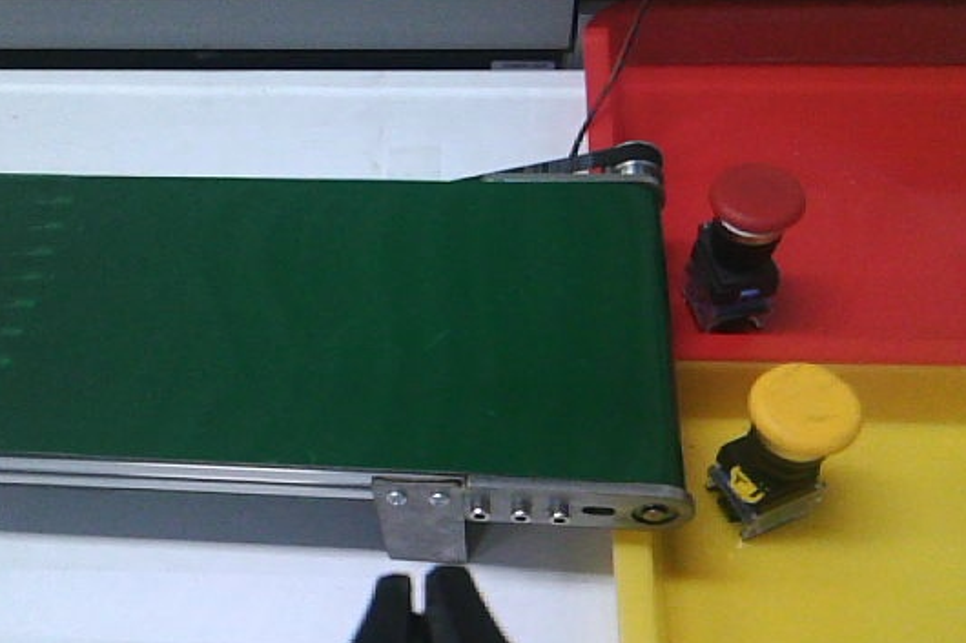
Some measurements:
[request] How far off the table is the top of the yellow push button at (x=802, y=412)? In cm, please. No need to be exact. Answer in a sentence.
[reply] Its top is 8 cm up.
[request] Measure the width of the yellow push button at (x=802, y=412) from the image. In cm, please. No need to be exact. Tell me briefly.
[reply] Maybe 4 cm.
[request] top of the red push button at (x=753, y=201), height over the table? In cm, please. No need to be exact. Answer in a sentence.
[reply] Its top is 8 cm up.
